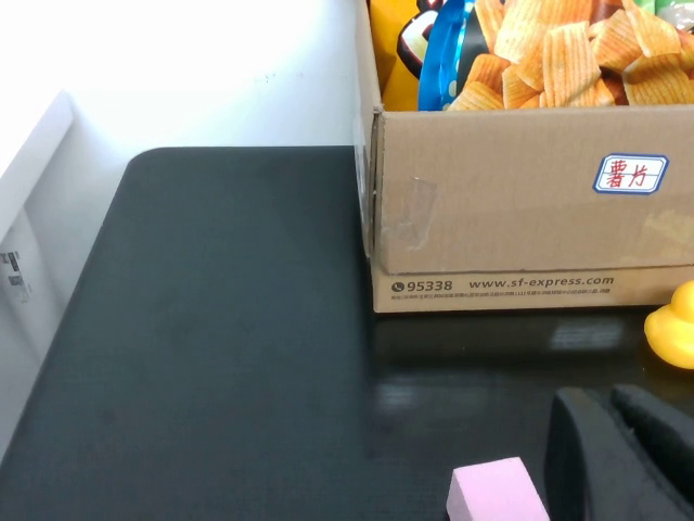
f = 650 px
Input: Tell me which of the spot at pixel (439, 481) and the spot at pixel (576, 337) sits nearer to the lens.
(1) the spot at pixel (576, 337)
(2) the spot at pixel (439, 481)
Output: 2
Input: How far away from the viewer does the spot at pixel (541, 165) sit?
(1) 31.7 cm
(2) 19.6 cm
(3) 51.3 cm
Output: 1
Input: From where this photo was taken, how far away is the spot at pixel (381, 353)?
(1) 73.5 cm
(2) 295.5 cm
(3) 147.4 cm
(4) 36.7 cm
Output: 4
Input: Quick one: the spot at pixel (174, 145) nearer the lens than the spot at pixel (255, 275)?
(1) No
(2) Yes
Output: 1
